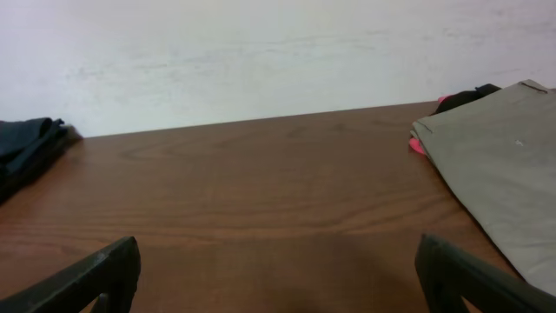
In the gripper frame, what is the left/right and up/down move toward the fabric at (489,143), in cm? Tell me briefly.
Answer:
Move 30.1 cm to the right and 7.7 cm down.
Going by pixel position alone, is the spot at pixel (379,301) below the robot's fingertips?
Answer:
Yes.
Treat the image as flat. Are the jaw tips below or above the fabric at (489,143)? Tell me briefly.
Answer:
In the image, the jaw tips are below the fabric at (489,143).
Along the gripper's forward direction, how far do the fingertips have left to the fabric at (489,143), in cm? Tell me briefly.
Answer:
29.8 cm along the approach axis.
